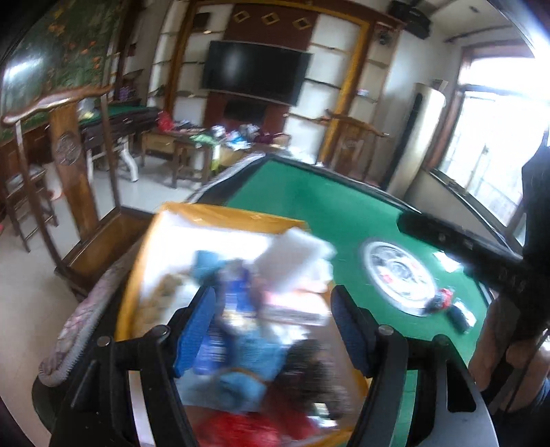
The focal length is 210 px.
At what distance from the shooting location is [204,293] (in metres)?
0.104

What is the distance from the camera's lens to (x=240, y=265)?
0.220 metres

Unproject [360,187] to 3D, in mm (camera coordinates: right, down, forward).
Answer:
(325, -168, 726)

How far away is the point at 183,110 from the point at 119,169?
122.0 cm

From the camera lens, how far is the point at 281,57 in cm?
174.7

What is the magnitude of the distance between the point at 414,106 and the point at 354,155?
3.859 ft

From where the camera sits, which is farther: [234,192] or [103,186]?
[103,186]

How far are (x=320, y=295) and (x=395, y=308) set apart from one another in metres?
0.170

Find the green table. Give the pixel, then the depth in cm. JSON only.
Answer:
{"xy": [327, 209], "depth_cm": 51.7}

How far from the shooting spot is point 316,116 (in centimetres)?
219.4

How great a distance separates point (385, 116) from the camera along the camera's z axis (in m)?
1.915

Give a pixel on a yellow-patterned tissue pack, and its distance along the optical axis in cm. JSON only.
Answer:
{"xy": [161, 292], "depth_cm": 16.9}

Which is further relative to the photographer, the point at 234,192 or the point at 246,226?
the point at 234,192

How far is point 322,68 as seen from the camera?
1.830m

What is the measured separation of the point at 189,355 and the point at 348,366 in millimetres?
193

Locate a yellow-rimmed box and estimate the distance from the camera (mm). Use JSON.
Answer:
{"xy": [223, 214], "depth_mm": 317}

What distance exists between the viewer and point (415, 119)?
5.137ft

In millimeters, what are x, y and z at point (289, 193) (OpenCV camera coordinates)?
(42, -101, 535)

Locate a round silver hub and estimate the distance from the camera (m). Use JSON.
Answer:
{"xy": [398, 281], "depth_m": 0.361}

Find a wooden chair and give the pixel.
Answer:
(75,165)

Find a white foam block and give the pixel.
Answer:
[292, 254]

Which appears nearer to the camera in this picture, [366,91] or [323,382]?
[323,382]

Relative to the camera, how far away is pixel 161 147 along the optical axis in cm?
222.2
